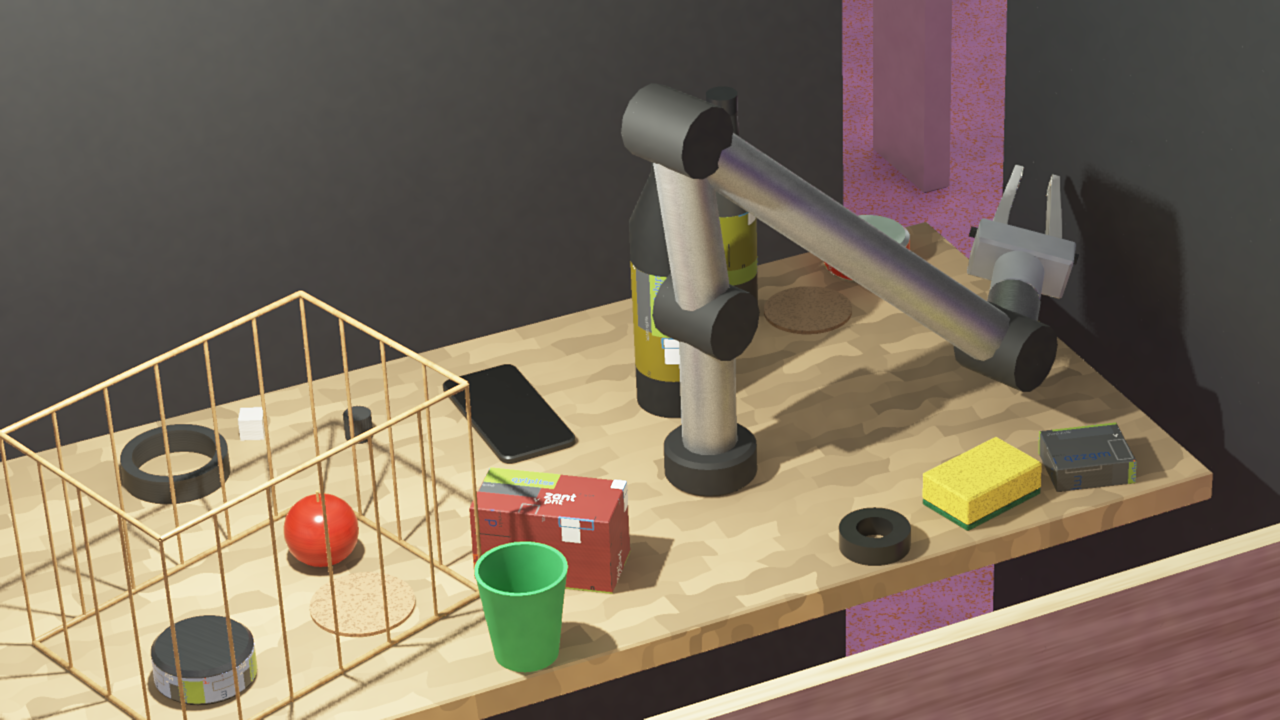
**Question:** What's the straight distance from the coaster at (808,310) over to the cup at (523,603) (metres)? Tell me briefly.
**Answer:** Around 0.63 metres, point to point.

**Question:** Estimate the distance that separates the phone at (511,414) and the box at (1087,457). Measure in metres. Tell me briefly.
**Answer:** Roughly 0.53 metres in a straight line.

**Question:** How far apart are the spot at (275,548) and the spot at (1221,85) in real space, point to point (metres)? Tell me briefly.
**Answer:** Best guess: 0.95 metres.

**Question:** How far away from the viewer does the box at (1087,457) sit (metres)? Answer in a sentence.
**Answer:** I'd estimate 2.85 metres.

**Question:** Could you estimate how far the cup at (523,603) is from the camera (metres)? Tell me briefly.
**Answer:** 2.61 metres from the camera.

